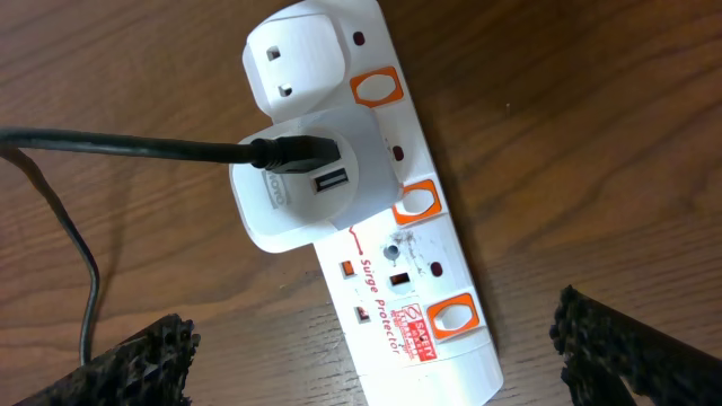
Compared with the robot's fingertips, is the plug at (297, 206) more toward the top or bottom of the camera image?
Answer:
Top.
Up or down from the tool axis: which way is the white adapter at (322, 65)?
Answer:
up
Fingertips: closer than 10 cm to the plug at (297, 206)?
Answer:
Yes.
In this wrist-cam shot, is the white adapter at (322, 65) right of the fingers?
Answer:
No.
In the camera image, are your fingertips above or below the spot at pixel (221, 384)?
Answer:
Above.
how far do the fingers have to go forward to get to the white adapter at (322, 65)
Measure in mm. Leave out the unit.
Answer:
104
